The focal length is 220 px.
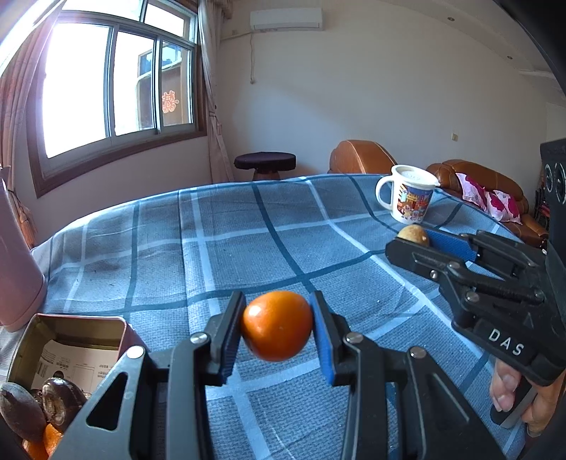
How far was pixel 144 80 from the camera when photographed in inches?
42.57

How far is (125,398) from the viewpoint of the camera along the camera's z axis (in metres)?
0.041

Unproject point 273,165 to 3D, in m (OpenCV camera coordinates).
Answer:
(-0.033, -0.706, 1.901)

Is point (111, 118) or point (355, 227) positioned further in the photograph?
point (111, 118)

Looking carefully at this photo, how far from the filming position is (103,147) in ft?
2.921

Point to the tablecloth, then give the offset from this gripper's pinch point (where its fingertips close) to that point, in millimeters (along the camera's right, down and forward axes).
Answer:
(248,226), offset (-42, -57, 188)

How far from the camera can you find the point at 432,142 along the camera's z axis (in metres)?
1.897

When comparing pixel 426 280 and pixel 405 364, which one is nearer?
pixel 405 364

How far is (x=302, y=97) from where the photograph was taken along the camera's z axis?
6.409 ft

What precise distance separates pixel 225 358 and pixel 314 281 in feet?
0.592

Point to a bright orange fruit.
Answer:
(277, 326)

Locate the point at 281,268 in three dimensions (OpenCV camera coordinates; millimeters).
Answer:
(5, 32, 260)

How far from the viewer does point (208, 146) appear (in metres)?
2.108

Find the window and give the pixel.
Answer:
(106,81)

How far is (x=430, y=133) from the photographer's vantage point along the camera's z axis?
6.074 feet

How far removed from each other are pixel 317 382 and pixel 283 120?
8.046 feet

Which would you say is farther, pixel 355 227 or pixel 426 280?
pixel 355 227

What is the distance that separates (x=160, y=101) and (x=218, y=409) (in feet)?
6.311

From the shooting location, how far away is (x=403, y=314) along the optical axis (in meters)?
0.187

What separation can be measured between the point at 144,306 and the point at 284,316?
185 millimetres
